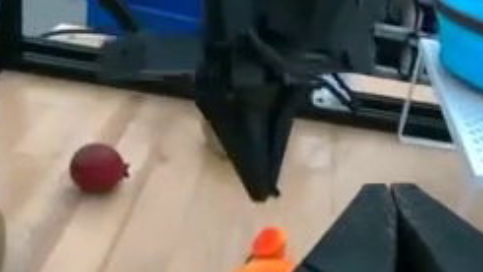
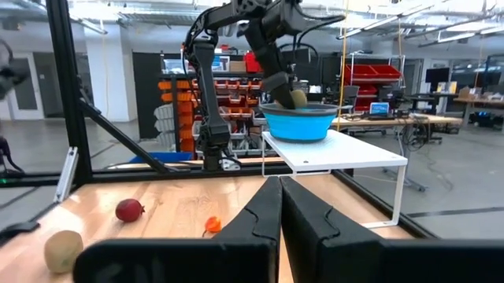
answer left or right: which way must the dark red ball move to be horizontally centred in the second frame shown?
right
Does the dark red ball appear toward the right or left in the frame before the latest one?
left
